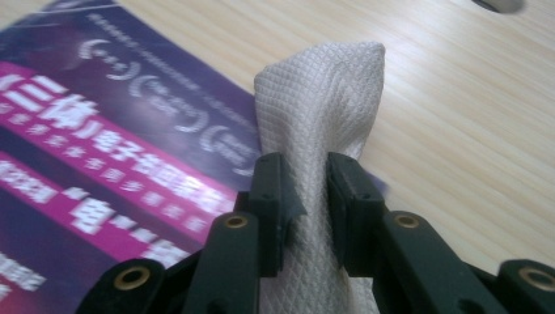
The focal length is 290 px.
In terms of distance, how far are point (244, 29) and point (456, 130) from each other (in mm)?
133

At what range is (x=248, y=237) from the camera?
6.1cm

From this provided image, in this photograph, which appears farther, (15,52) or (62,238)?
(15,52)

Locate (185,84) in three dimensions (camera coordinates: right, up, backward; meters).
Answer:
(-0.043, 0.034, -0.135)

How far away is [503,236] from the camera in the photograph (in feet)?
0.42

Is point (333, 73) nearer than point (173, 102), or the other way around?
point (333, 73)

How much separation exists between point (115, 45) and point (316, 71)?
4.16 inches

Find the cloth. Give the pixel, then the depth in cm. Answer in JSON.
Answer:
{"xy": [321, 98], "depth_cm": 9.7}

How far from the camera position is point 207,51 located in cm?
15.8

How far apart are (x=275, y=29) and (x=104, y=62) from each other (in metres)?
0.10

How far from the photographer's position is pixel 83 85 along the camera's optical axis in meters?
0.13

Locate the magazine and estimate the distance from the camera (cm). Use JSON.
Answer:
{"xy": [98, 131], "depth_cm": 11.9}

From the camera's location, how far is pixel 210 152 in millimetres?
120

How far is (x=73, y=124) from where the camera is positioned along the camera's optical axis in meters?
0.12

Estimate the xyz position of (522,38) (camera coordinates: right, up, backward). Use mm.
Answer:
(172, 83, -198)

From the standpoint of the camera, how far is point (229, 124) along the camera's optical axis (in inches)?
5.01

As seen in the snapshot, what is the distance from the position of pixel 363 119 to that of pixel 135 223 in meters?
0.09

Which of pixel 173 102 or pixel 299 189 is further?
pixel 173 102

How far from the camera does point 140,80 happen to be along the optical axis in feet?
0.44
